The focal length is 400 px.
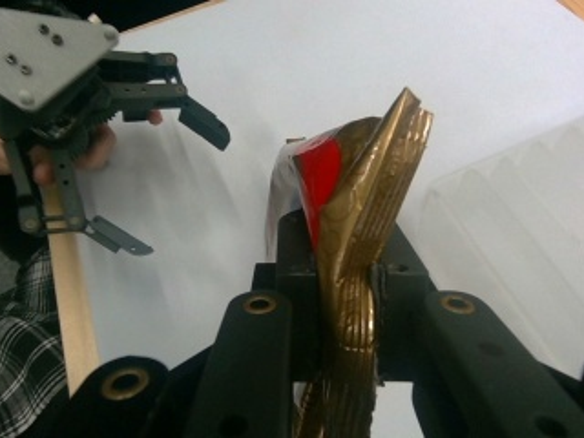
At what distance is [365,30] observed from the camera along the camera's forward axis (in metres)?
0.393

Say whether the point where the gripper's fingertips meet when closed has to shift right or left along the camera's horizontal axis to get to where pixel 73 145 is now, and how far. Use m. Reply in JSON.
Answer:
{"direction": "left", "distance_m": 0.142}

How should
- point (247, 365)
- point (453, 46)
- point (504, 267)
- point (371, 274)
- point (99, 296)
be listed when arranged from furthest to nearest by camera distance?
point (453, 46) → point (99, 296) → point (504, 267) → point (371, 274) → point (247, 365)

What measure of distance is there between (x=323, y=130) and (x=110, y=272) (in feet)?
0.683

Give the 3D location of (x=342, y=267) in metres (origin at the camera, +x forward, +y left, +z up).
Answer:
(0.079, -0.010, -0.010)

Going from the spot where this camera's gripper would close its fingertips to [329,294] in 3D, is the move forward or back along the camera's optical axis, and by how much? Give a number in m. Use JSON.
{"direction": "back", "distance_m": 0.032}

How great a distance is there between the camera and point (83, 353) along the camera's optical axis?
0.941ft

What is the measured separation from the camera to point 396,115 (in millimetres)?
78

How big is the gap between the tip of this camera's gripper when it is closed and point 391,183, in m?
0.038

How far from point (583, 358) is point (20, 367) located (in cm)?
42.7

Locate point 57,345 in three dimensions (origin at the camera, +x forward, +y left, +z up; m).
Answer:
(0.352, 0.208, -0.113)

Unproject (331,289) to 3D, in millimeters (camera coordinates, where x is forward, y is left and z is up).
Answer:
(80, -8, -14)

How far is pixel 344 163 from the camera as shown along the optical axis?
0.084m

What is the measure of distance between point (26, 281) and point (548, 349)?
1.634ft

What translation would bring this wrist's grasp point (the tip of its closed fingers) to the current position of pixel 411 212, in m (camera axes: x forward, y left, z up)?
(0.187, -0.080, 0.013)

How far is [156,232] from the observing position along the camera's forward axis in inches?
12.47

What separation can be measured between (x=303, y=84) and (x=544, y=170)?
0.703ft

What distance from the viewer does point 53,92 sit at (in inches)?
7.73

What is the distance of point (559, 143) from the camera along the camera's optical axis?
0.304m

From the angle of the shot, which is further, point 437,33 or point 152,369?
point 437,33

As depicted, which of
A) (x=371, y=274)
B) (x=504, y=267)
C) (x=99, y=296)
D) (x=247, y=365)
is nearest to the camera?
(x=247, y=365)

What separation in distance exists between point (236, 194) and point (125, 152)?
116 millimetres

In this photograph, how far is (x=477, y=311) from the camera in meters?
0.072

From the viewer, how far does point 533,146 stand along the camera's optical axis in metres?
0.306

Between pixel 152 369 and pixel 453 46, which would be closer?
pixel 152 369

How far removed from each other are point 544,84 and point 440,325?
358 mm
